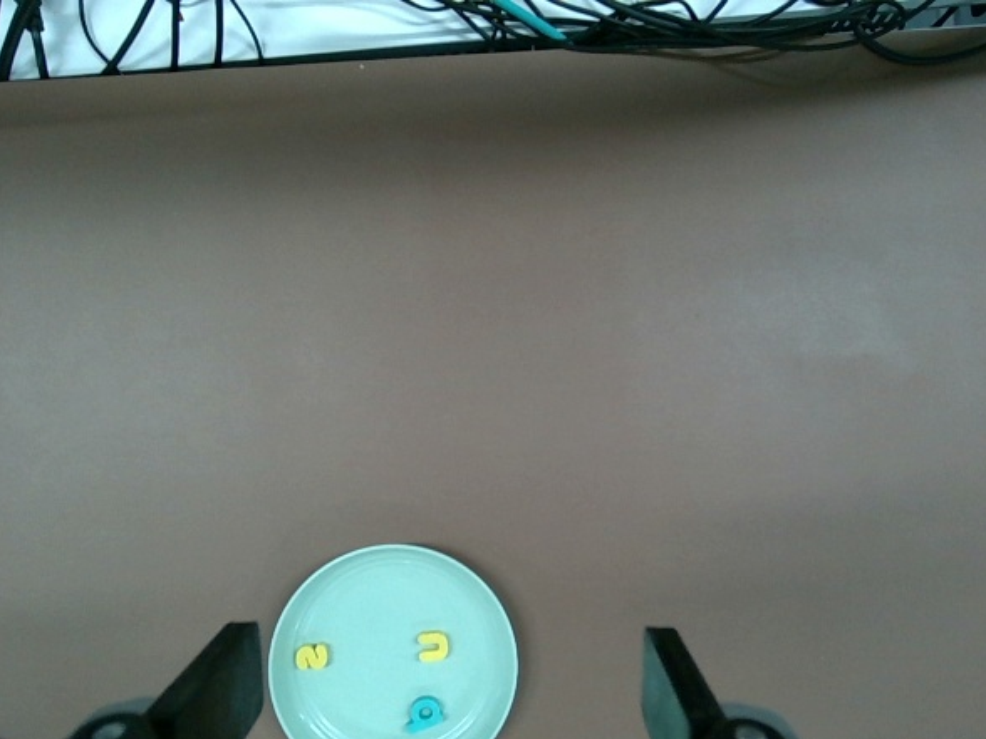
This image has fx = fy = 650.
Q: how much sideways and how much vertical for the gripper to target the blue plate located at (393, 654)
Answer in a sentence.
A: Slide 75 millimetres to the left and 189 millimetres down.
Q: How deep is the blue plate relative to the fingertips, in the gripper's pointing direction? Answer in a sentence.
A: I'd say 353 millimetres.
